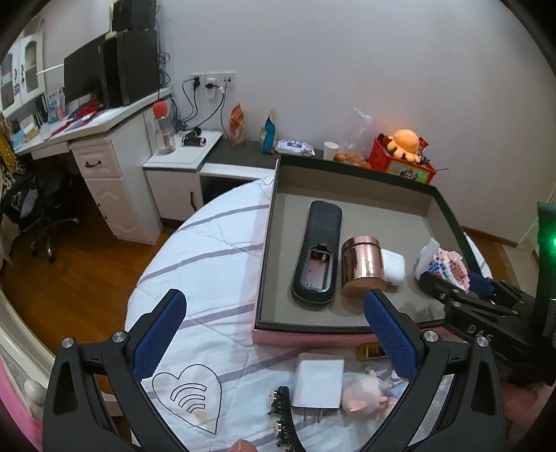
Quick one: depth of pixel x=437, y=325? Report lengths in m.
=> Roughly 0.142 meters.
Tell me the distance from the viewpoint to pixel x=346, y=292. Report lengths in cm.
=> Roughly 20.3 centimeters.
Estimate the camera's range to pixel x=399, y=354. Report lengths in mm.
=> Roughly 65 millimeters.
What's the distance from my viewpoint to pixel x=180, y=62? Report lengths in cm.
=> Roughly 80.4 centimeters.
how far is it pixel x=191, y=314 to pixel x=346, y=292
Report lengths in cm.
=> Roughly 15.5 centimeters.
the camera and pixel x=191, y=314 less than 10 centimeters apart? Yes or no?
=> No.
